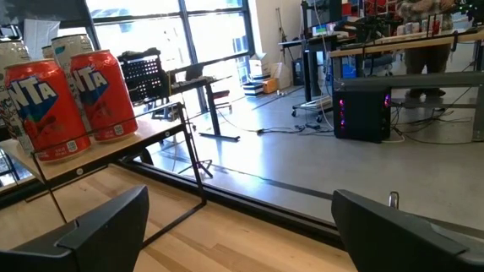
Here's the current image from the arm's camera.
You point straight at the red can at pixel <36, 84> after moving 22.2 cm to the left and 2.0 cm up.
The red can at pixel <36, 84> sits 31.1 cm from the camera.
